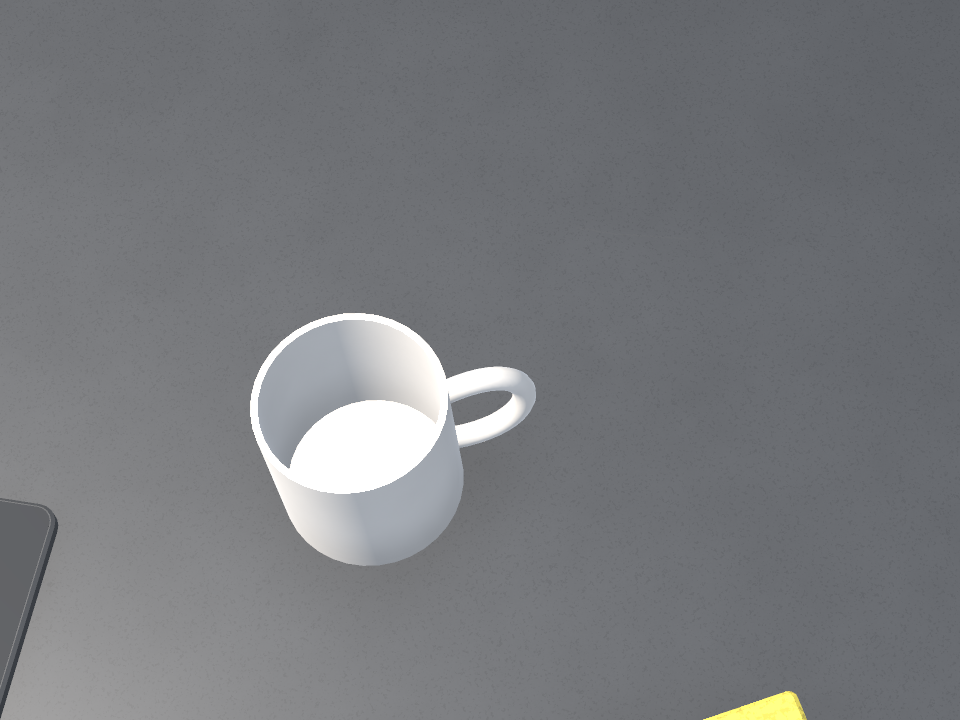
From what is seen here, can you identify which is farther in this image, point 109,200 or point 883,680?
point 109,200

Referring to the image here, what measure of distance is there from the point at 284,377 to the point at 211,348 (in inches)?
3.56

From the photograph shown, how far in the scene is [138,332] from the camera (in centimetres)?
87.1

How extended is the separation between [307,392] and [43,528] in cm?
13.1

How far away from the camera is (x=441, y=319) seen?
33.99 inches

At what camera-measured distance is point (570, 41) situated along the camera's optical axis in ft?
3.045

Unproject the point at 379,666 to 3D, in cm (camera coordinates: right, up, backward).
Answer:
(-4.2, -13.0, -79.2)

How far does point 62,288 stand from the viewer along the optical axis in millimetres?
884

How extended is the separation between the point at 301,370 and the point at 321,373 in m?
0.015

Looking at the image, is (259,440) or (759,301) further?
(759,301)

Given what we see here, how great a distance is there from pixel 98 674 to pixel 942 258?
42.1 cm

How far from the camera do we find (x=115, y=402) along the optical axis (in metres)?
0.856

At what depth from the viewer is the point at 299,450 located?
834 millimetres

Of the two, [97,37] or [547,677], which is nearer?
[547,677]

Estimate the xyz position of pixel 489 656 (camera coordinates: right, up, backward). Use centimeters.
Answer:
(0.4, -12.5, -79.0)

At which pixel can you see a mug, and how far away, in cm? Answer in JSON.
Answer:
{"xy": [366, 430], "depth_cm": 83.6}

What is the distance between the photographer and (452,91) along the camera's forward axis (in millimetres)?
919

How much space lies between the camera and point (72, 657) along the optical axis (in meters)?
0.802
